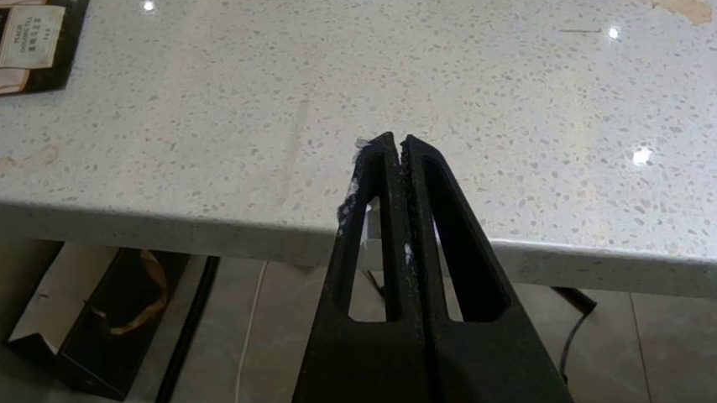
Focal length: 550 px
Need depth of the surface at (8, 117) from the camera. Use m. Format: JSON -> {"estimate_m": 0.299}
How far into the scene is the surface at (1, 153), counting from the camera (m)? Format: JSON -> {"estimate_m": 0.285}
Let me know the depth of the surface at (612, 166). Use m. Format: JSON -> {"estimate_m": 0.270}
